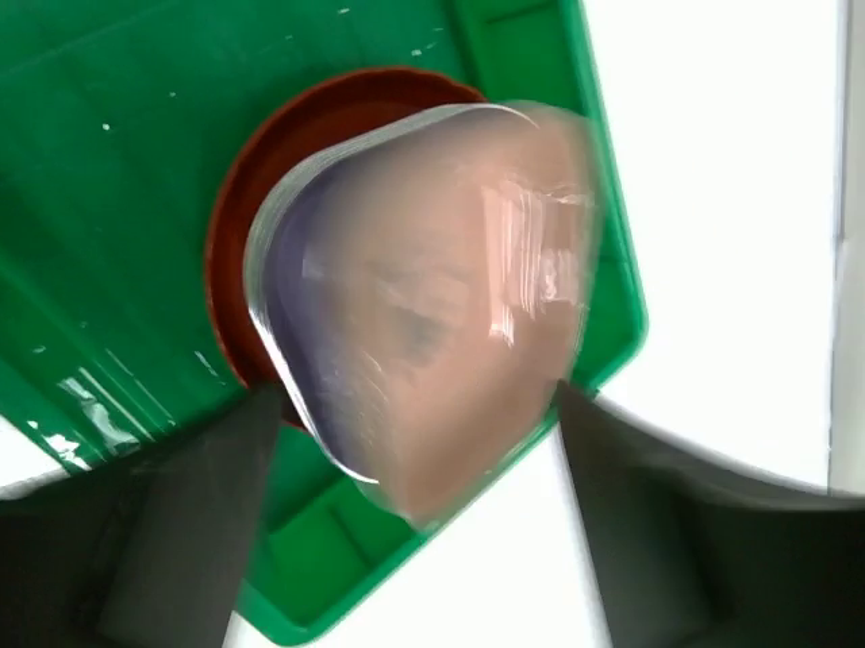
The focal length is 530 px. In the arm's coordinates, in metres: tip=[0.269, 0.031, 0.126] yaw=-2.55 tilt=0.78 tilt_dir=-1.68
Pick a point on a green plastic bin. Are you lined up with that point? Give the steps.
Green plastic bin: at (133, 100)
Where the gripper would land if lowered straight down: (286, 298)
Gap right in the image ≈ -0.049 m
Gap up in the image ≈ 0.083 m
Image right, in the arm's axes = (cos(yaw), sin(yaw)) = (cos(-2.55), sin(-2.55)) = (-0.830, -0.558)
Image up, in the arm's axes = (-sin(yaw), cos(yaw)) = (0.558, -0.830)
Move = gap right × image right + gap up × image up = -0.049 × (-0.830, -0.558) + 0.083 × (0.558, -0.830) = (0.087, -0.042) m
Target = tip + move = (0.269, 0.031) + (0.087, -0.042) = (0.356, -0.011) m
Distance to move = √(0.087² + (-0.042)²) = 0.097 m
Lined up (within 0.02 m)? 0.097 ≥ 0.02, so no
